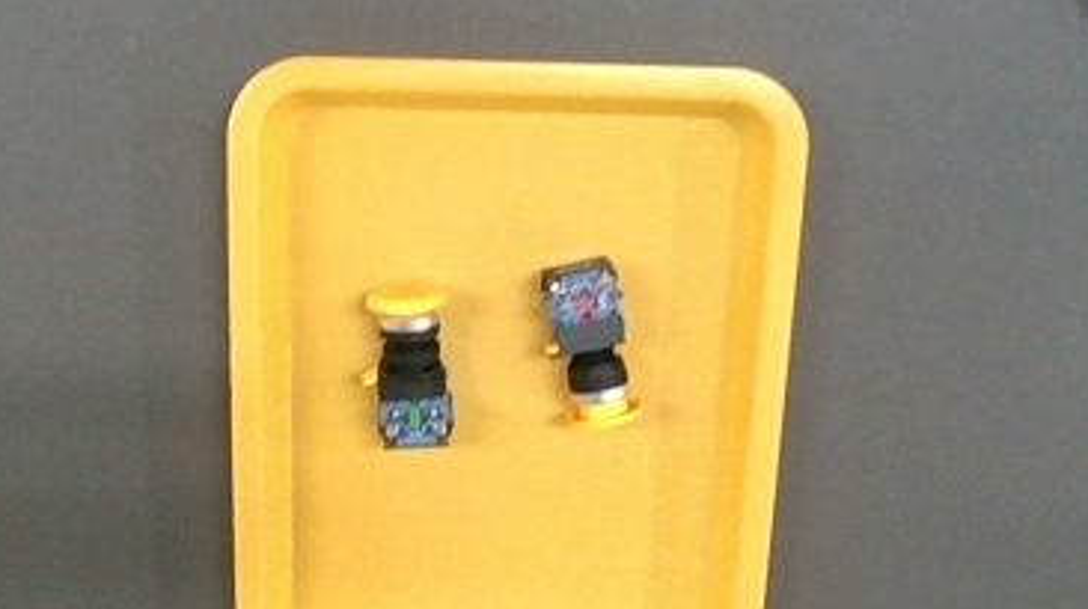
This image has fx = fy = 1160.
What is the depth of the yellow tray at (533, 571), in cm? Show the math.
Actual size ~ 26.5 cm
Opposite edges: (232, 385), (781, 400)
Size in pixels = sqrt((781 - 232)**2 + (400 - 385)**2) = 549 px
Depth = focal length * actual size / size in pixels = 1160 * 26.5 / 549 = 56.0 cm
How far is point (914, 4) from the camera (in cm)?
53.4
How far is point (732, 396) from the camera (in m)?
0.573
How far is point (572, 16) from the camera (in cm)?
54.0
